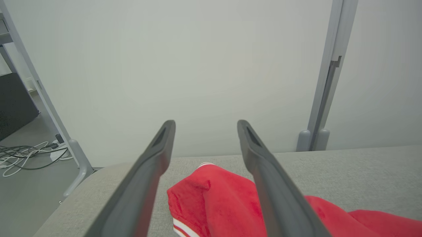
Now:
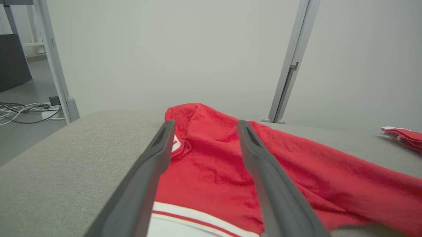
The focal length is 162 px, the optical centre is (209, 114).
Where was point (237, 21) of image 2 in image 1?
[255, 18]
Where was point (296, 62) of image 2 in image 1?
[339, 57]
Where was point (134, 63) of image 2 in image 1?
[134, 92]
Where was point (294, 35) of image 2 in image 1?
[333, 22]
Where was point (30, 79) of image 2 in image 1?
[38, 114]
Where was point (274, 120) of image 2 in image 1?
[315, 131]
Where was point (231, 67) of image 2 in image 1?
[254, 77]
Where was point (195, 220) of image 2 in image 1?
out of view
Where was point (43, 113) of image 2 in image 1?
[51, 154]
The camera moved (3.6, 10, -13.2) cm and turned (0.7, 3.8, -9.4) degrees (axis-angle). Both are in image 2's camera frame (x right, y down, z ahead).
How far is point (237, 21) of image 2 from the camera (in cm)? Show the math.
Match in image 1: (255, 18)
Lens distortion: small
With the camera's turn undone = (255, 18) rotated by (-0.7, -3.8, 9.4) degrees = (258, 30)
Parallax in x = 258 − 237 = 21 px
Pixels from centre = 258 − 209 = 49 px
Depth = (focal length × move right − pixels from centre × move ahead) ÷ parallax = (162 × 3.6 − 49 × (-13.2)) ÷ 21 = (583.2 − (-646.8)) ÷ 21 = 1230 ÷ 21 = 58.6 cm
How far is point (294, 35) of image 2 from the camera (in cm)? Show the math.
Match in image 1: (333, 22)
Lens distortion: too large to triangulate
Depth ≈ 58.6 cm
